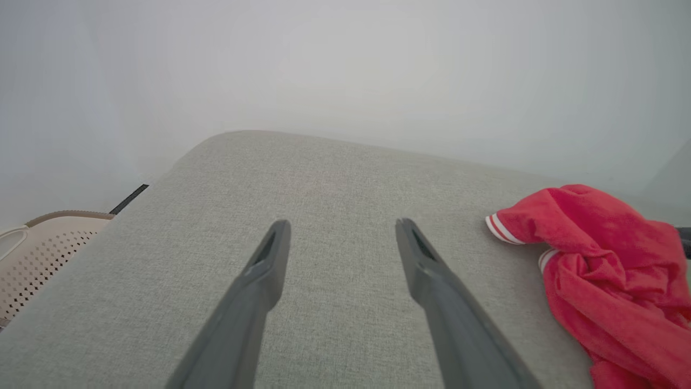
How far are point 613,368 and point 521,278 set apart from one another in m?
0.09

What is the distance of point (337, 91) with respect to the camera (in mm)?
561

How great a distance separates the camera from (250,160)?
0.37 metres

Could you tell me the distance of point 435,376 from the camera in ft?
0.60

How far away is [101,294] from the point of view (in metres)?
0.21

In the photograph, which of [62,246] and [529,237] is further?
[62,246]

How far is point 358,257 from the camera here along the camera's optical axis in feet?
0.81

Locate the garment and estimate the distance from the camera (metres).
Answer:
[605,276], 0.192 metres

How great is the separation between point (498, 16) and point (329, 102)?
0.35 m

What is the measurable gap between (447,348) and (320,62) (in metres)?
0.55

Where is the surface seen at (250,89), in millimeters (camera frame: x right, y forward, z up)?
(-205, 579, 212)

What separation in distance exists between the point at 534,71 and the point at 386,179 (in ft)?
1.34

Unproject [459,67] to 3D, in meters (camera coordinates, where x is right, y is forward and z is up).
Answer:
(0.224, 0.508, 0.231)

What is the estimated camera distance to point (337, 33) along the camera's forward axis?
0.49 m

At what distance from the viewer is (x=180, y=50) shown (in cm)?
54.1

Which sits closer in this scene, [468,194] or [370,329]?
[370,329]

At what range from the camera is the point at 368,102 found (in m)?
0.57

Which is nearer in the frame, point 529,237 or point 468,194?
point 529,237
